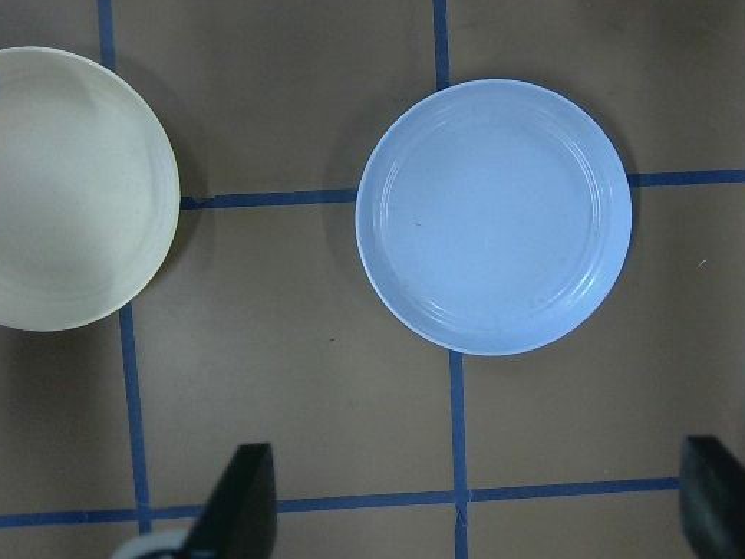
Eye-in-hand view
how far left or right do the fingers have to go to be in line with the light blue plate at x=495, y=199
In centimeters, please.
right by 4.1cm

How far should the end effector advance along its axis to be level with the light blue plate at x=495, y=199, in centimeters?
approx. 34.4cm

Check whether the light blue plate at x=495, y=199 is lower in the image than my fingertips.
no

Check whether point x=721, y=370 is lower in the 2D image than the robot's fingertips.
no

